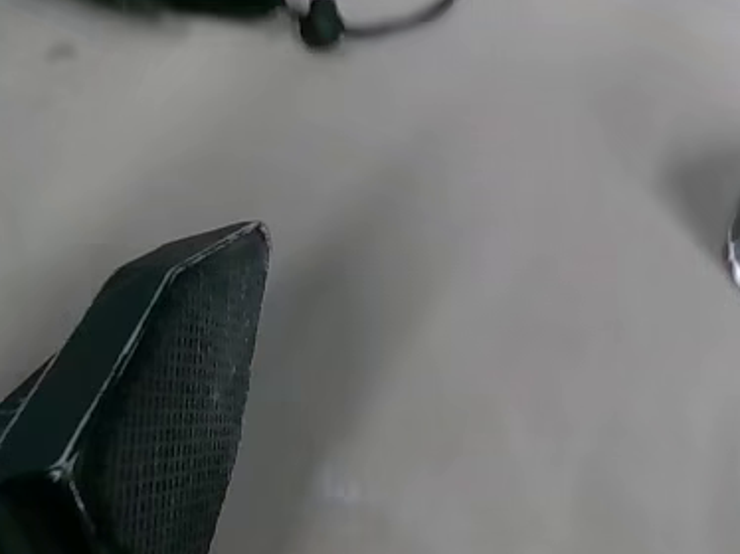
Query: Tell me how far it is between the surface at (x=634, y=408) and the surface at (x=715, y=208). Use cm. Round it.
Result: About 9 cm
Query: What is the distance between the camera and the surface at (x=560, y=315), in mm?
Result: About 217 mm
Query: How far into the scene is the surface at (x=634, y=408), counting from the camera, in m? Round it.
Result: About 0.20 m
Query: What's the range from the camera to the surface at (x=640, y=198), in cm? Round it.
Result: About 25 cm
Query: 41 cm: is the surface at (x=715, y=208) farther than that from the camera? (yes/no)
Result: No
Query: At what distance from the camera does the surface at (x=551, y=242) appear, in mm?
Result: About 234 mm
